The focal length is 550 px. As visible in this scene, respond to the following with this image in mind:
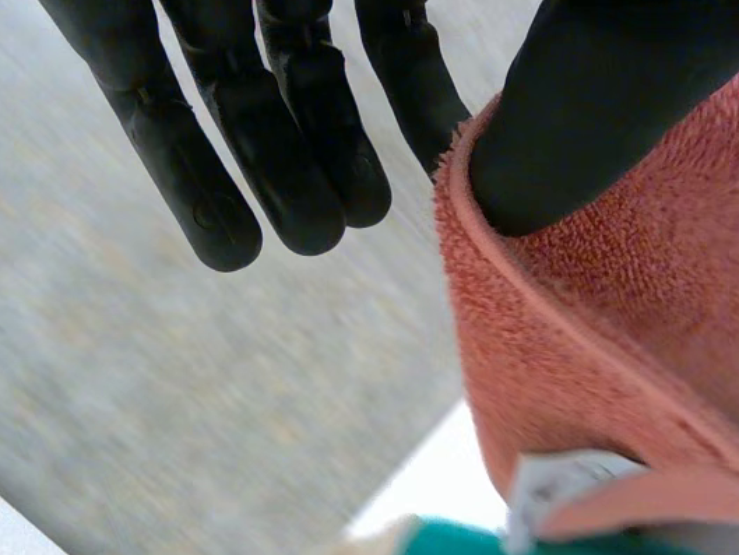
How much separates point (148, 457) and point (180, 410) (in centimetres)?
6.5

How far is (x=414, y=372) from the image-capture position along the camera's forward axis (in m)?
0.71

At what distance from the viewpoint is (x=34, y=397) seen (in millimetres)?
613

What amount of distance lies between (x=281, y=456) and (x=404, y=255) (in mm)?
292

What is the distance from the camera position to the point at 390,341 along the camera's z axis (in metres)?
0.70

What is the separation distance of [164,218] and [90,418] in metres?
0.24

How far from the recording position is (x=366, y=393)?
70.0 centimetres

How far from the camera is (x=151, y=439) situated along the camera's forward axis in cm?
64.3

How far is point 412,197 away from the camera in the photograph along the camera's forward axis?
704mm

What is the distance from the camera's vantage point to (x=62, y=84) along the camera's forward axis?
60.0cm

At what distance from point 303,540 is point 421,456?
178 millimetres

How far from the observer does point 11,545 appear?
600mm

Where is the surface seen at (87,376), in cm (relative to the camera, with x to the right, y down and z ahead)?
(-32.0, 11.3, 62.4)

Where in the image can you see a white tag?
(560, 487)

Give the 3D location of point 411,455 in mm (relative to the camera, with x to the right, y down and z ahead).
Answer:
(54, 230, 718)
